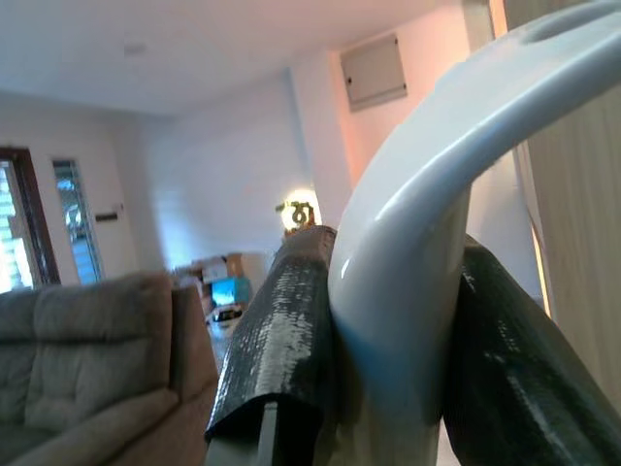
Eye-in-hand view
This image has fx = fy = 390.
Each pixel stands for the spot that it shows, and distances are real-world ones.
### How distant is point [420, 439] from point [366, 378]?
1.8 centimetres

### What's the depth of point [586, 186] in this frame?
79.9 centimetres

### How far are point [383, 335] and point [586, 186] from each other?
92.7 centimetres

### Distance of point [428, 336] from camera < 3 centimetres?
no

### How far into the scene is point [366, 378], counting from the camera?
6.3 centimetres

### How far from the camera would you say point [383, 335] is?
5.9 centimetres

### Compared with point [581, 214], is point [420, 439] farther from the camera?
no

